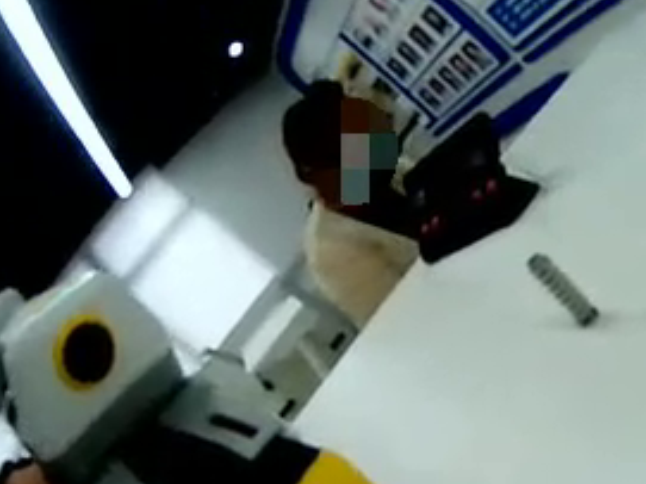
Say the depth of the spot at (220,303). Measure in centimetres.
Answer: 455.7
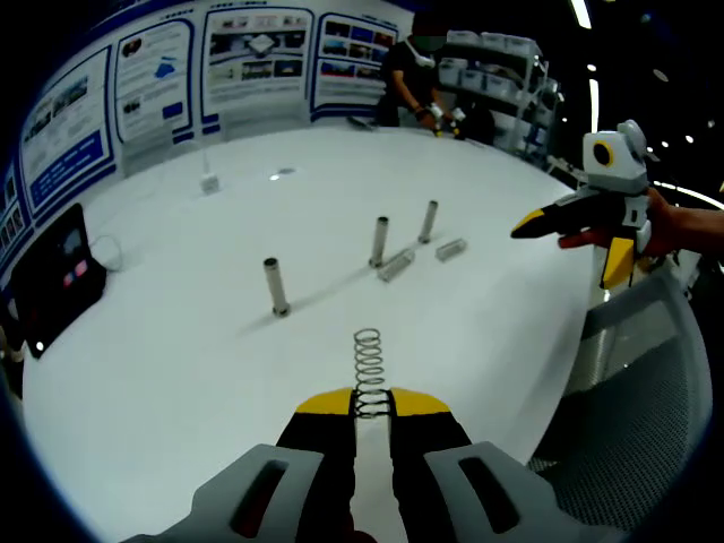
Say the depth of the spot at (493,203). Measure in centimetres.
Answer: 47.4
